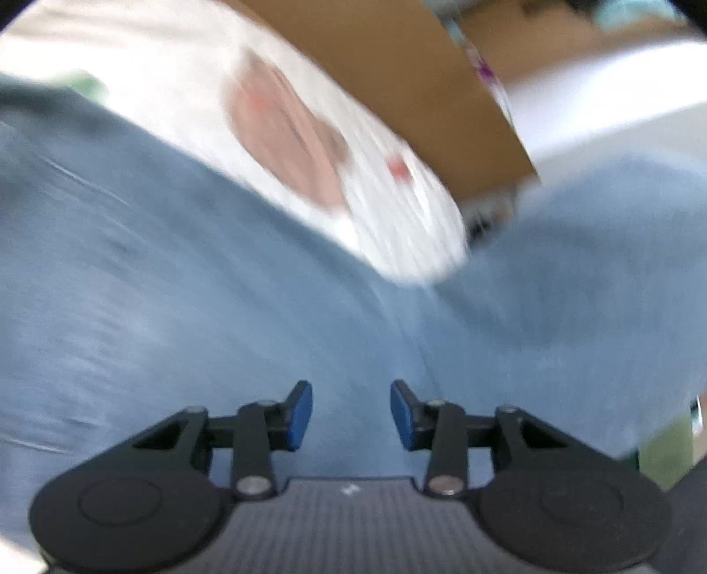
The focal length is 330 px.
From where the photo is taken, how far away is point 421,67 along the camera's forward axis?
47.4cm

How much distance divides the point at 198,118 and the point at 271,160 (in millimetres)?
86

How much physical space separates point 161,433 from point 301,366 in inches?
6.58

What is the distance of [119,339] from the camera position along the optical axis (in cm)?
14.3

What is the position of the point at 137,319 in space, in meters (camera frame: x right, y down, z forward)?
(-0.119, 0.015, 0.156)

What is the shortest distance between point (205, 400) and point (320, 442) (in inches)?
3.98

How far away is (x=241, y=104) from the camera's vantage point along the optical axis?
0.294 meters

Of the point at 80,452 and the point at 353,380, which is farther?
the point at 353,380

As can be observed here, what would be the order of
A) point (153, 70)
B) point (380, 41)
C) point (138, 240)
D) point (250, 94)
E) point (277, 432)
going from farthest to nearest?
point (380, 41)
point (250, 94)
point (153, 70)
point (138, 240)
point (277, 432)

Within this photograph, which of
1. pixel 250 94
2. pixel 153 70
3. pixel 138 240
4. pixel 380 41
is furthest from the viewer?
pixel 380 41

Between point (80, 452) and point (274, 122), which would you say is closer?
point (80, 452)

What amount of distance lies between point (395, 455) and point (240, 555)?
29.0 centimetres

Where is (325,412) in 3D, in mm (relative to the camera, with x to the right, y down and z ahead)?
(-22, 97, 246)

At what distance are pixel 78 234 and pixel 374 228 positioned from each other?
331 mm

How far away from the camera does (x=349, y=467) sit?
247mm

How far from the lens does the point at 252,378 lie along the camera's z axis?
205 mm

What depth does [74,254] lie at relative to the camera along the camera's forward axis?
0.132 metres

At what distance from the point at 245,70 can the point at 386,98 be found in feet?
0.979

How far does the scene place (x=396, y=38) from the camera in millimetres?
440

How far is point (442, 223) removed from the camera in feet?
1.956

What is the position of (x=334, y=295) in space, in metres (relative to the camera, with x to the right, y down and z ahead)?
(-0.016, 0.007, 0.291)

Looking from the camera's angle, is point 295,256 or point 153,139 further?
point 295,256

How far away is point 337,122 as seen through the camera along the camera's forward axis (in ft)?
1.433
